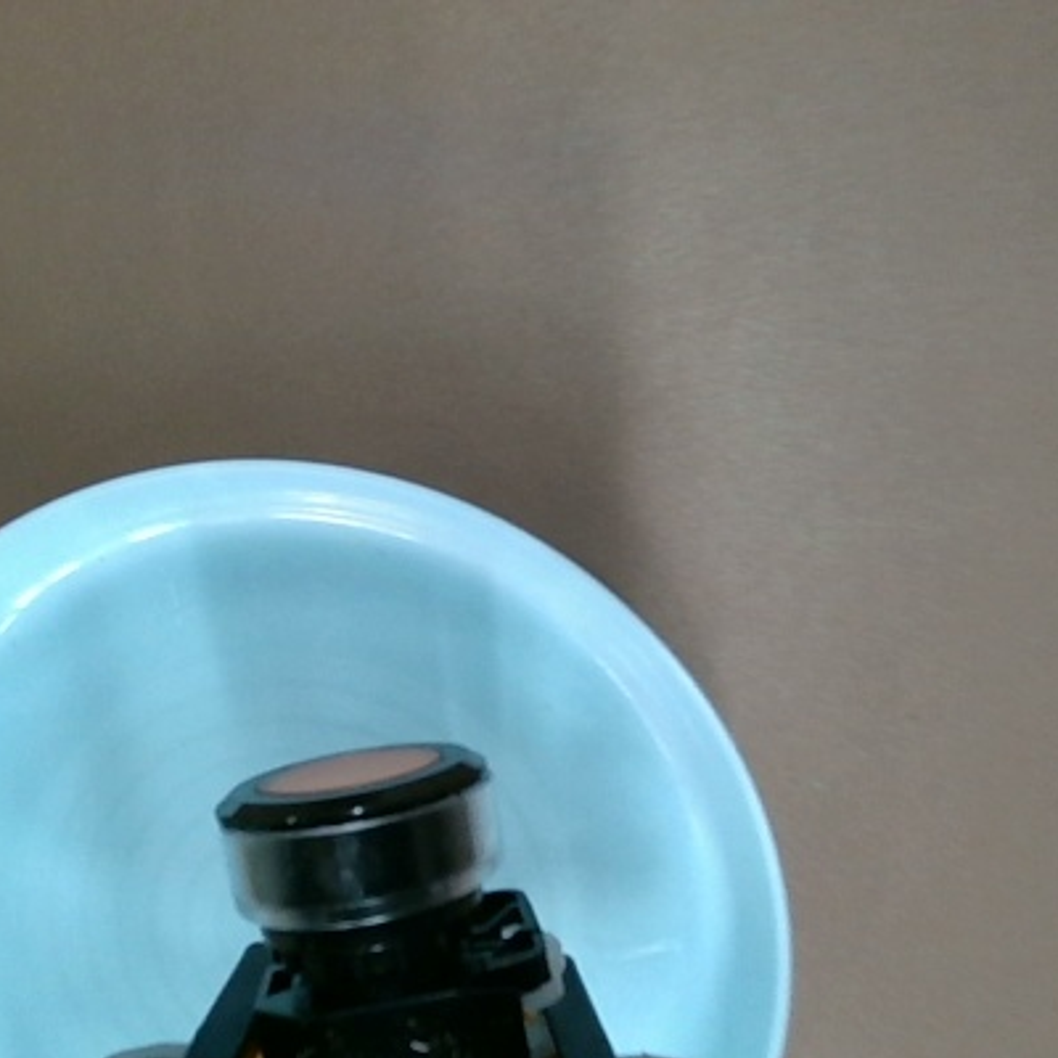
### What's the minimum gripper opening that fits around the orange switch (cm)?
Probably around 3.4 centimeters.

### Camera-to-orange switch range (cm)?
The orange switch sits about 12.5 centimeters away.

